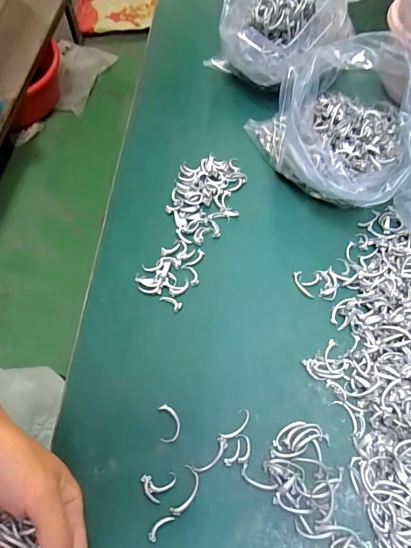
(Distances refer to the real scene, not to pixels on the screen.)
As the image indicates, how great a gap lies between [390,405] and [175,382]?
170 millimetres

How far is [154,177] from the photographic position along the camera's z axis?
17.38 inches

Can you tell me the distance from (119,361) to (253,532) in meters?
0.163

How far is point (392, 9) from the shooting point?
1.416ft

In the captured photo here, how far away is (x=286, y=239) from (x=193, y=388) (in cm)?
17.2

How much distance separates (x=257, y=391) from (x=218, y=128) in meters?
0.309

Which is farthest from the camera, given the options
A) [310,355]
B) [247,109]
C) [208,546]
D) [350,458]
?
[247,109]

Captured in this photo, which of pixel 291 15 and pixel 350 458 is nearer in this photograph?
pixel 350 458

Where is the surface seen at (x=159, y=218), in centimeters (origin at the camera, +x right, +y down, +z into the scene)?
(-4.5, -5.4, 39.4)

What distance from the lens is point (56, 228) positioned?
128.9cm

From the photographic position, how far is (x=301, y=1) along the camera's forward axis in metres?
0.397

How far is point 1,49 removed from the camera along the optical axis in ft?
4.110

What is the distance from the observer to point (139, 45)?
4.795 feet

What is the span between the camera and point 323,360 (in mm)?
326

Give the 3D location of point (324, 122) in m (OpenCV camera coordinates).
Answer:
(0.121, -0.153, 0.397)

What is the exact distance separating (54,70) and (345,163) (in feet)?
4.702

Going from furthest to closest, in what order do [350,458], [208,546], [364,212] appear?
1. [364,212]
2. [350,458]
3. [208,546]

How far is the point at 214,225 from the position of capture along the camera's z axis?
39.1 centimetres

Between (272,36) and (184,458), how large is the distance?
16.73 inches

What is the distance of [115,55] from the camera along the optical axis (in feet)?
5.046

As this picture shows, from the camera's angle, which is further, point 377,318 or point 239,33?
point 239,33

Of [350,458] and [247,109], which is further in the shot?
[247,109]

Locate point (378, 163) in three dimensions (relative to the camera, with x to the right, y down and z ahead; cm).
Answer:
(16.6, -10.5, 37.2)
